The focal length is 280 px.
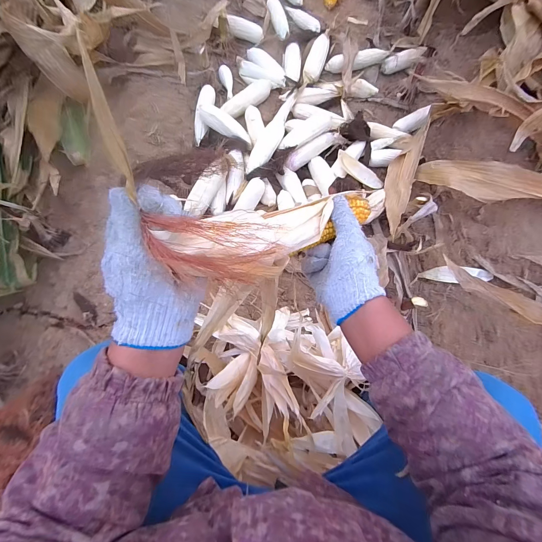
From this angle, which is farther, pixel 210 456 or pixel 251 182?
pixel 251 182

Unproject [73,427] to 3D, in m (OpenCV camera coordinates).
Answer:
(-0.166, 0.132, 0.238)

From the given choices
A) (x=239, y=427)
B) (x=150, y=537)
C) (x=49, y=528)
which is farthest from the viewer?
(x=239, y=427)

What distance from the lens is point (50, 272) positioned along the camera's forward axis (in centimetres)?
80.6

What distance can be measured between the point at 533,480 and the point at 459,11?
1.535 m

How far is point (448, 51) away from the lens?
3.511ft

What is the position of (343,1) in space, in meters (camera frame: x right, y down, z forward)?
(0.289, -1.076, 1.132)

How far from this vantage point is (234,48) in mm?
1043

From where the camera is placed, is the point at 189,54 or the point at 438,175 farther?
the point at 189,54

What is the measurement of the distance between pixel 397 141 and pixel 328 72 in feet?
1.215

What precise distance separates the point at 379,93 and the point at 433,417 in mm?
1111

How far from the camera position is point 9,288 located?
2.359 ft

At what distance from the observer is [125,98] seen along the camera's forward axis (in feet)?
2.945

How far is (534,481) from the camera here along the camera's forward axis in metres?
0.228

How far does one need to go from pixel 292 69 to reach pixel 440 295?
2.971 ft

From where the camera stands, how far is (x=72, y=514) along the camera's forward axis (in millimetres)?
234

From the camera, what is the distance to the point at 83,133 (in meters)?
0.942

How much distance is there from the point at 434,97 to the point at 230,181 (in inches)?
32.49

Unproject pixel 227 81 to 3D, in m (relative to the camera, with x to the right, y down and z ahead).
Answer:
(-0.150, -0.652, 0.976)

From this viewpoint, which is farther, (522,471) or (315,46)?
(315,46)

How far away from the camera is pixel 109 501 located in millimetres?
242

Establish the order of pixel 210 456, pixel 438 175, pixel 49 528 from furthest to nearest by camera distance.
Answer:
1. pixel 438 175
2. pixel 210 456
3. pixel 49 528

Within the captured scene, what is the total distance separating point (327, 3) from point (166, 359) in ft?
4.686
